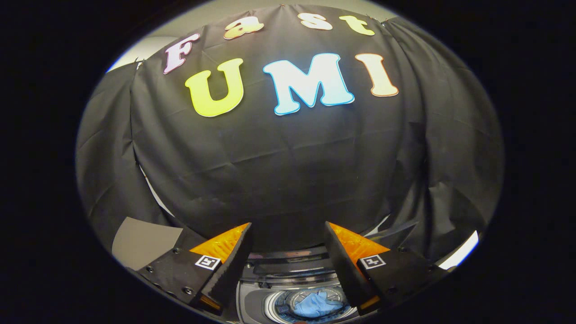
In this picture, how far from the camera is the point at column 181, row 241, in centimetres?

approx. 18.2 cm

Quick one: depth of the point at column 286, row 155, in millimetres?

approx. 674 mm

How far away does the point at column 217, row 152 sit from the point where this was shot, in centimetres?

approx. 64.8 cm

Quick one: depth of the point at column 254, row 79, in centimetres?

approx. 52.6 cm

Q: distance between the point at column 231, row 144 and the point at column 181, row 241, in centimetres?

approx. 54.9 cm

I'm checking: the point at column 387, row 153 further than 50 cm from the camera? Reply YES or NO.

YES

